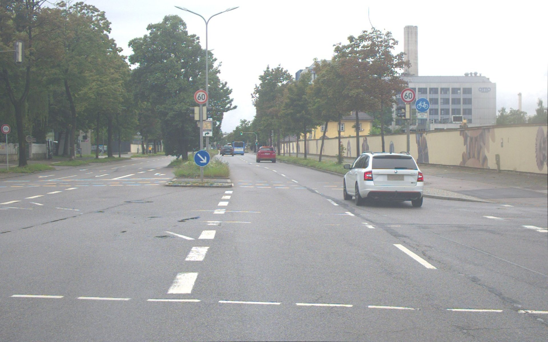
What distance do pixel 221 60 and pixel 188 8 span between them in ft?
41.5

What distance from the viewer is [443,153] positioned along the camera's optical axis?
61.0 m

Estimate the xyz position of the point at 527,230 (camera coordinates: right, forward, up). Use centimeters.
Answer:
(472, 1809, -116)

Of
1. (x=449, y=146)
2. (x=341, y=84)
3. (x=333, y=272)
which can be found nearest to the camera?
(x=333, y=272)

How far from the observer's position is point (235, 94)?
7437 centimetres

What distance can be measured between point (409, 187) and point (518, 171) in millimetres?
22412

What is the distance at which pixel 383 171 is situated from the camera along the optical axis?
24.5m

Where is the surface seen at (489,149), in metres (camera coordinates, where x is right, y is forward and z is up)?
(11.15, 50.14, 0.92)

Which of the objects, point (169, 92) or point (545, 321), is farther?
point (169, 92)

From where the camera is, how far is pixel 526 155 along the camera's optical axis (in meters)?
44.1

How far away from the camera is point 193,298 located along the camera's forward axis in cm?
971

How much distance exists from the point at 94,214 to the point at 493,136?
3179 centimetres

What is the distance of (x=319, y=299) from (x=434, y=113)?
30319mm

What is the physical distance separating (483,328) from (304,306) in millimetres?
1755

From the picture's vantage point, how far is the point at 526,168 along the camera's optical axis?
4407 cm

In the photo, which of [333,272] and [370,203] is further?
[370,203]

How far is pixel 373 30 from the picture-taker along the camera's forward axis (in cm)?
4513

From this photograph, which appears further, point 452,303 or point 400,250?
point 400,250

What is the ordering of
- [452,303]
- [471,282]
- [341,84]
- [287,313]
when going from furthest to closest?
1. [341,84]
2. [471,282]
3. [452,303]
4. [287,313]

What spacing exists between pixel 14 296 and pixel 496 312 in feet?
15.6

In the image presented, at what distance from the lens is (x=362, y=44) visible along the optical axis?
53.1 metres

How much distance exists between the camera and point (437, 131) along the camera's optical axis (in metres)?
62.5

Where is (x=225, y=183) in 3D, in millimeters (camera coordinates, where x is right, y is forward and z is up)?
(-1713, 35751, -593)
